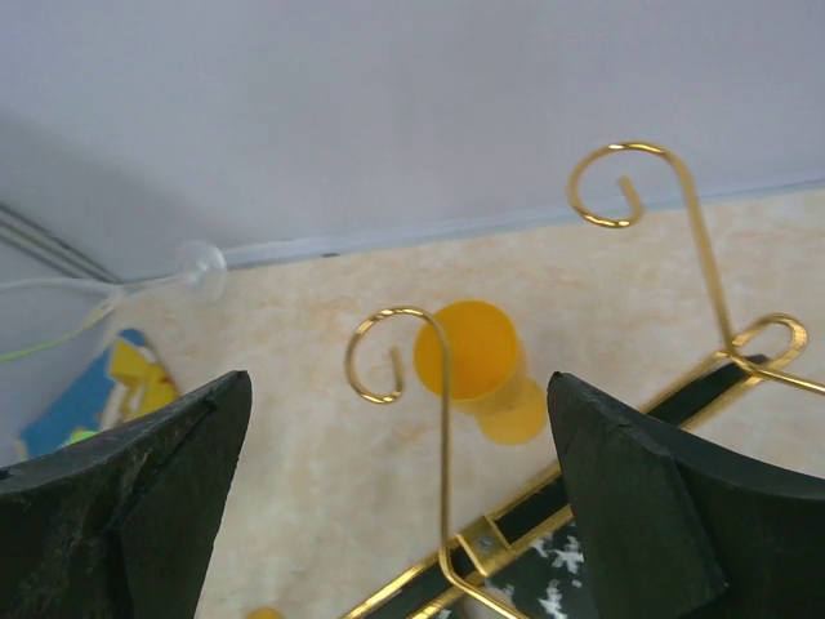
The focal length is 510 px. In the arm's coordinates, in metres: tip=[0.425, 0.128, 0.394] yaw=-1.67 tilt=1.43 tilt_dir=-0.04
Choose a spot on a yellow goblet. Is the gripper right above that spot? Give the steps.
Yellow goblet: pixel (494, 390)
Spot straight below the gripper: (554, 538)
Offset right in the picture ≈ -0.012 m
Offset up in the picture ≈ 0.079 m
Picture right, in the arm's axes = (cos(yaw), sin(yaw)) = (cos(-1.67), sin(-1.67)) = (-0.099, -0.995)
Picture up, in the arm's axes = (-sin(yaw), cos(yaw)) = (0.995, -0.099)
Move = offset right × picture right + offset up × picture up = -0.012 × (-0.099, -0.995) + 0.079 × (0.995, -0.099) = (0.080, 0.004) m
Target = tip + move = (0.425, 0.128) + (0.080, 0.004) = (0.505, 0.132) m
Length of the move = √(0.080² + 0.004²) = 0.080 m
Lined up (within 0.02 m)? 0.080 ≥ 0.02, so no
